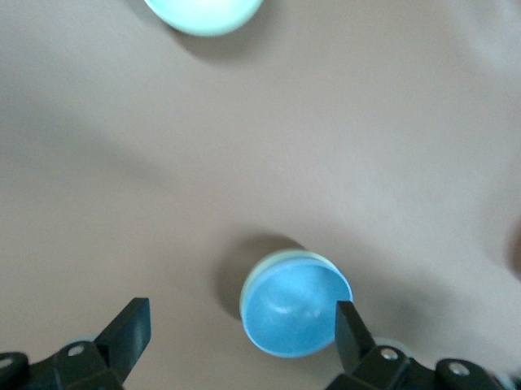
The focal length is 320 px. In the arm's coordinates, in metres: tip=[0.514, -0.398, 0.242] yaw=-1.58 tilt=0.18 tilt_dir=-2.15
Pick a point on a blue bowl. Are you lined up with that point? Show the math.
Blue bowl: at (291, 290)
Going straight down, the gripper lands at: (225, 212)
Offset right in the image ≈ 0.081 m
Offset up in the image ≈ -0.106 m
Image right, in the arm's axes = (cos(yaw), sin(yaw)) = (cos(-1.58), sin(-1.58)) = (-0.009, -1.000)
Image up, in the arm's axes = (-sin(yaw), cos(yaw)) = (1.000, -0.009)
Move = offset right * image right + offset up * image up = 0.081 * (-0.009, -1.000) + (-0.106) * (1.000, -0.009) = (-0.107, -0.080) m
Goal = tip + move = (0.514, -0.398) + (-0.107, -0.080) = (0.407, -0.478) m
Distance to move = sqrt((-0.107)^2 + (-0.080)^2) = 0.134 m
Lined up (within 0.02 m)? 0.134 >= 0.02, so no
